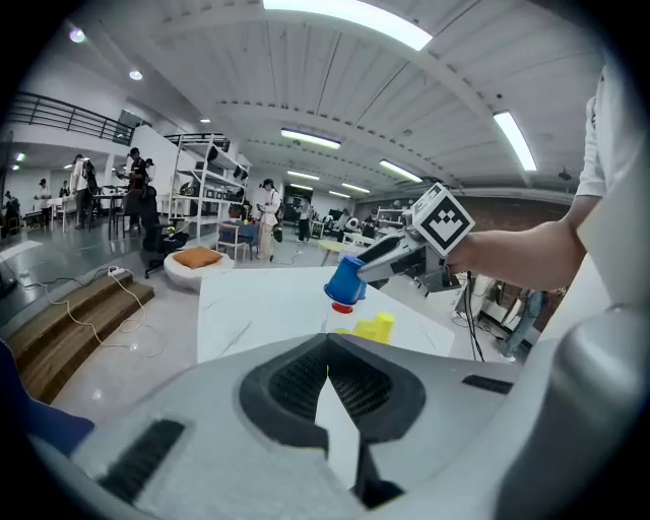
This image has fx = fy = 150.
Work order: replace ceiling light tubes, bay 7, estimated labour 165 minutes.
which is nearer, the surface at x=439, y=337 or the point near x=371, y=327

the point near x=371, y=327

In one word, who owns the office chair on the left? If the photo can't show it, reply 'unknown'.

Unknown

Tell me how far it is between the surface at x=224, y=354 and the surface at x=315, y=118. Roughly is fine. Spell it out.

three hundred forty-seven centimetres

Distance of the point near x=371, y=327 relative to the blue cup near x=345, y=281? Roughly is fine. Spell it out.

twelve centimetres

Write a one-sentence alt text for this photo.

A hand-held gripper holds a blue cup over a white table in a large, bright indoor workspace with people in the background.

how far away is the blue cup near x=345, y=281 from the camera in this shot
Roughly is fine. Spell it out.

twenty-eight centimetres

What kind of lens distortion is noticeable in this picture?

Wide-angle fisheye distortion

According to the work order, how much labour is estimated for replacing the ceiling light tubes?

165 minutes

